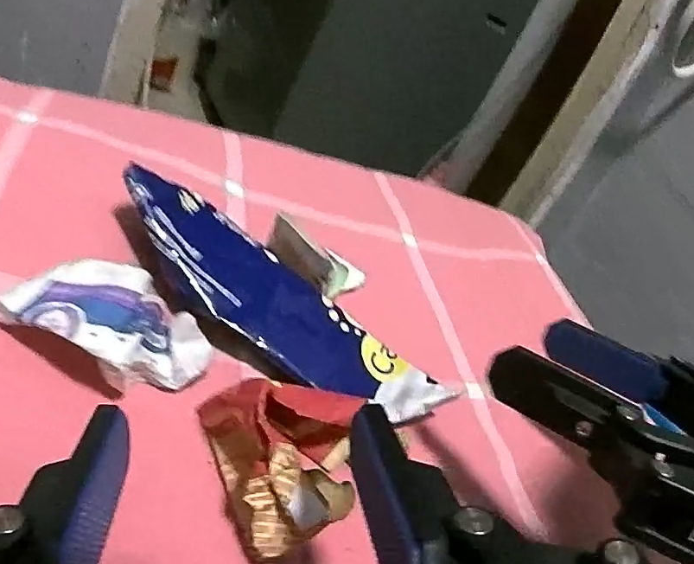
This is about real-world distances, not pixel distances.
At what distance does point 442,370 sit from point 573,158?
0.782m

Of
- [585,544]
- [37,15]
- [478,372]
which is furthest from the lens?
[37,15]

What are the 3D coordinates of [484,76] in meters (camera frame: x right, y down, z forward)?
(0.342, -0.476, 1.166)

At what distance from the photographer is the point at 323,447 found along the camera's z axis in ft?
0.523

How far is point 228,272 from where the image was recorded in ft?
0.609

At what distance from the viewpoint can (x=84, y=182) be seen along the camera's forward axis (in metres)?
0.193

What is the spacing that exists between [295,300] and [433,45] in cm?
102.2

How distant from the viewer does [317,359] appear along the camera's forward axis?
0.613 ft

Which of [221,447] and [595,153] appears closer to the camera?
[221,447]

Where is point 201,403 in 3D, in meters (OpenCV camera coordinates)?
(-0.044, 0.038, 0.158)

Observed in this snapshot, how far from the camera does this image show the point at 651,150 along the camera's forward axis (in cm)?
83.8

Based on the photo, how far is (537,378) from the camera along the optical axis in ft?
0.516

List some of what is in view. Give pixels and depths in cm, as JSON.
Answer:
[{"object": "long blue snack bag", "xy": [258, 305], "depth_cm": 18.4}, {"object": "crumpled red-gold foil wrapper", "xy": [280, 478], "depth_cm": 12.9}]

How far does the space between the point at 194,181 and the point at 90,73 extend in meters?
0.395

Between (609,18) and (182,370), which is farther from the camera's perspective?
(609,18)

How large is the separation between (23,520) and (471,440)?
178mm

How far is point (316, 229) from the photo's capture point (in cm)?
26.9

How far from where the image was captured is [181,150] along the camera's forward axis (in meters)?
0.254
